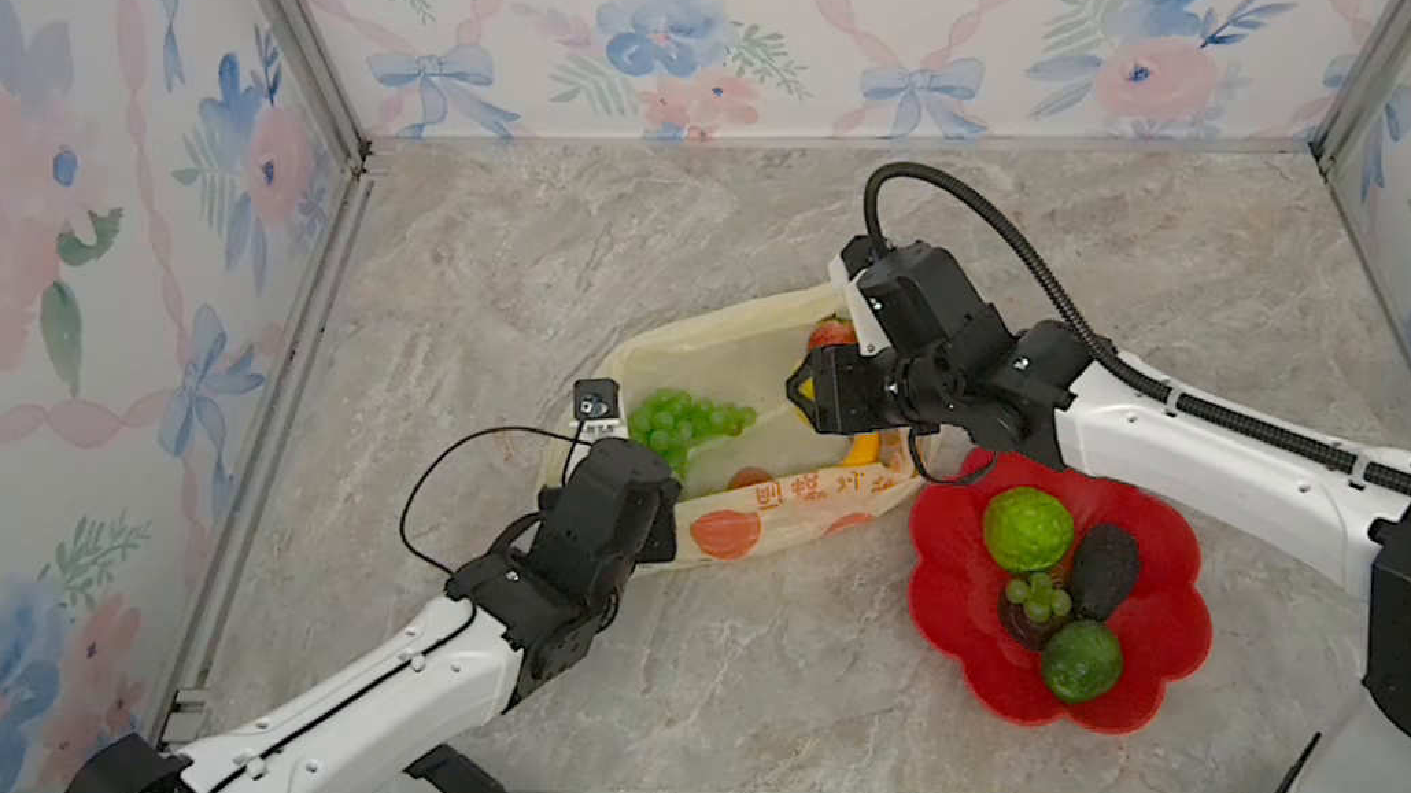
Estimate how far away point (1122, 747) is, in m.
0.81
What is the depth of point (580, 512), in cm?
65.5
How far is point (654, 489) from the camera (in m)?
0.67
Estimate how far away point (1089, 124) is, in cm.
125.5
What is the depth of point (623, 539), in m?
0.67
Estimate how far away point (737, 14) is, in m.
1.13
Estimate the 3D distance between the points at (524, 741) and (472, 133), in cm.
71.5
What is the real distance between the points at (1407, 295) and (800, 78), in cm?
71.5
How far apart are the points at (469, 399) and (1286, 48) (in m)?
0.97
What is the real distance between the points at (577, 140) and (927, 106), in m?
0.42
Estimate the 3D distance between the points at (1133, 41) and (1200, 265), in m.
0.26
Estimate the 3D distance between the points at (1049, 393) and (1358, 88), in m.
0.82
